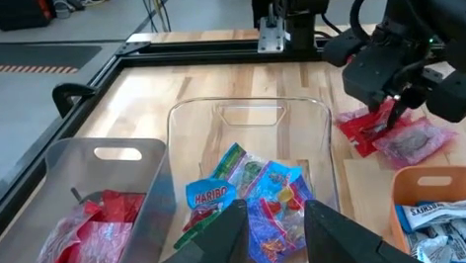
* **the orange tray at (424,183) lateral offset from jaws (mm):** 172 right
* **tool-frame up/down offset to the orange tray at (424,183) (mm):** 83 down
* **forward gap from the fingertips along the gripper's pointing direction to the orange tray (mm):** 205
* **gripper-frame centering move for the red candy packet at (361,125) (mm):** 141 right / 50 down
